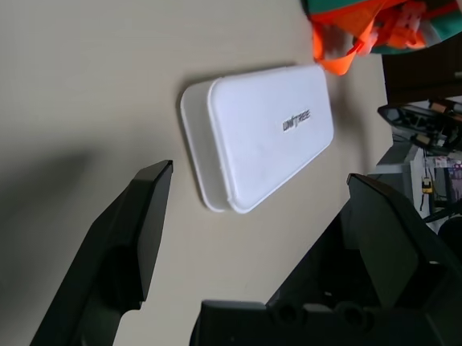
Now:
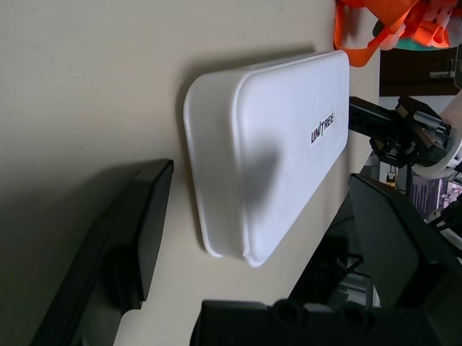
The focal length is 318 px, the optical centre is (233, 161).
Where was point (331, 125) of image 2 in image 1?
[308, 119]
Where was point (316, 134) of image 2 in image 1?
[289, 124]
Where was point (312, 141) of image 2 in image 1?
[285, 130]
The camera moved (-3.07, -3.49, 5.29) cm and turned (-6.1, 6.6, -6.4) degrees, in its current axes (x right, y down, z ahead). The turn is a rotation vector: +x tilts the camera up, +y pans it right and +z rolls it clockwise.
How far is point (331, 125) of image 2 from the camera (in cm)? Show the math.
In image 1: (308, 119)
Lens distortion: small
Corrected for the turn = (308, 119) rotated by (6.1, -6.6, 6.4) degrees = (277, 92)
Disparity in x = 277 - 331 = -54 px
Pixels from centre = 277 - 233 = 44 px
Depth = (focal length * move right - pixels from centre * move ahead) / disparity = (318 * (-3.07) - 44 * 5.29) / (-54) = (-976.26 - 232.76) / (-54) = -1209.02 / (-54) = 22.4 cm
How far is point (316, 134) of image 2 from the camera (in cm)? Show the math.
In image 1: (289, 124)
Lens distortion: small
Corrected for the turn = (289, 124) rotated by (6.1, -6.6, 6.4) degrees = (258, 94)
Disparity in x = 258 - 316 = -58 px
Pixels from centre = 258 - 233 = 25 px
Depth = (focal length * move right - pixels from centre * move ahead) / disparity = (318 * (-3.07) - 25 * 5.29) / (-58) = (-976.26 - 132.25) / (-58) = -1108.51 / (-58) = 19.1 cm
